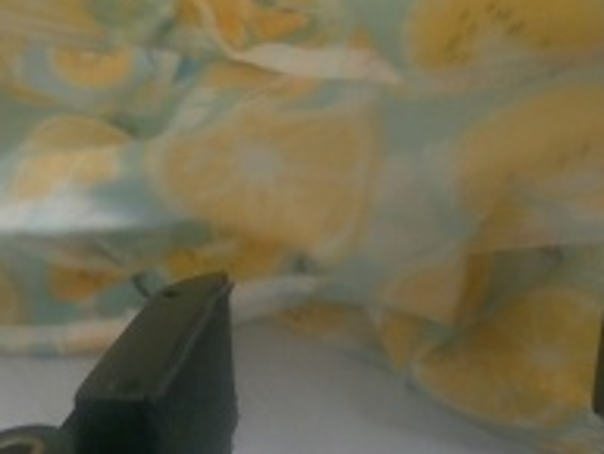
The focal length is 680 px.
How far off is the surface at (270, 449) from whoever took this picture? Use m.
About 0.199 metres.

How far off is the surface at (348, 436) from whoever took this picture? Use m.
About 0.199 metres.

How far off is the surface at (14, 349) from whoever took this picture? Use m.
About 0.233 metres.

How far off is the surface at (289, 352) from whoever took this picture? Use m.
About 0.224 metres.

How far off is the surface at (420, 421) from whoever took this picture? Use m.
About 0.199 metres.

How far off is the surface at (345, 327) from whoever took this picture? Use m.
About 0.221 metres.

